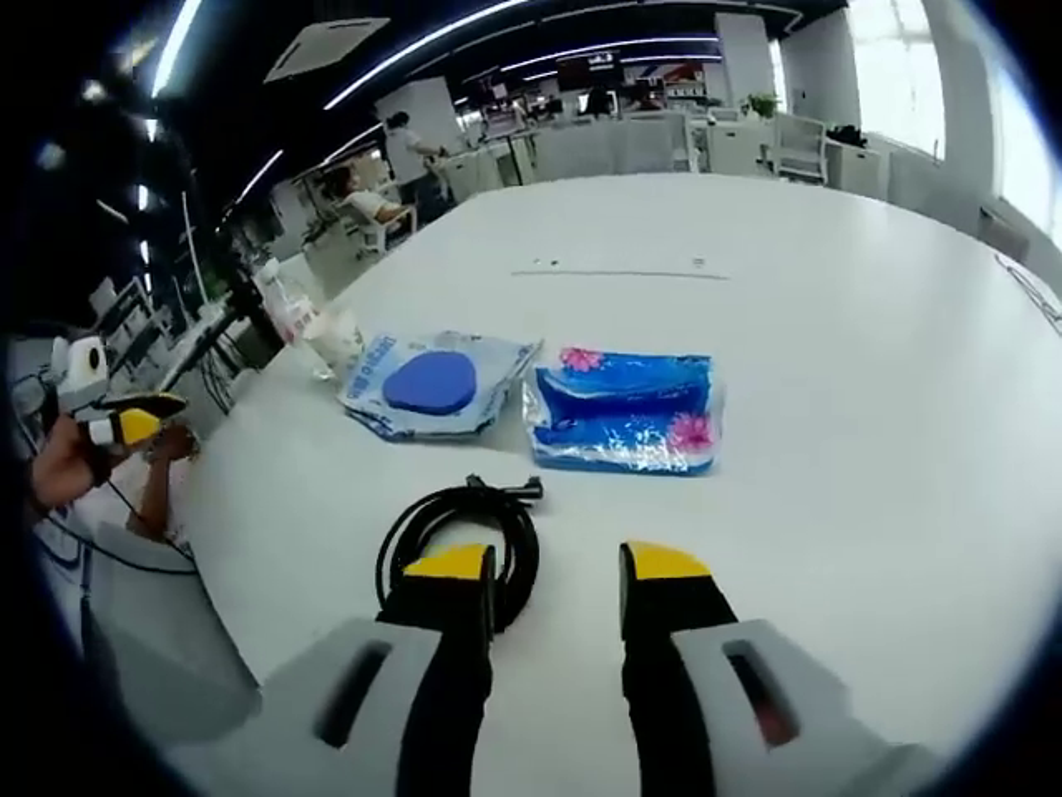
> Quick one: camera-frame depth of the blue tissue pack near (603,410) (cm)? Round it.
24 centimeters.
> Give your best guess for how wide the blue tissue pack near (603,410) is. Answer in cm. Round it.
14 centimeters.
